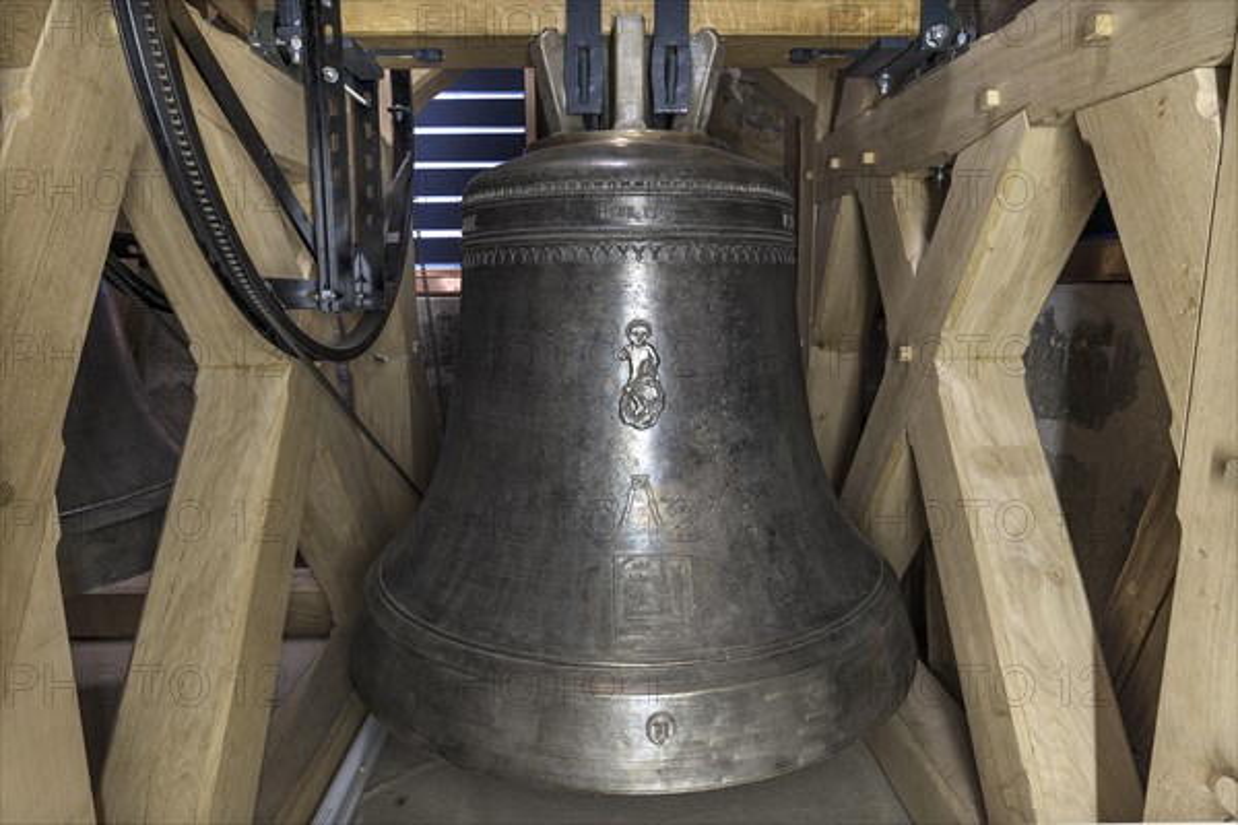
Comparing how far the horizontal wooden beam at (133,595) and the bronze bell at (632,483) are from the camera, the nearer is the bronze bell.
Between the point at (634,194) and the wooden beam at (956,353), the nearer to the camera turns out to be the point at (634,194).
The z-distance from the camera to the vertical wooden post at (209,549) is 2.0 m.
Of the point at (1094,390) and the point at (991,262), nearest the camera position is the point at (991,262).
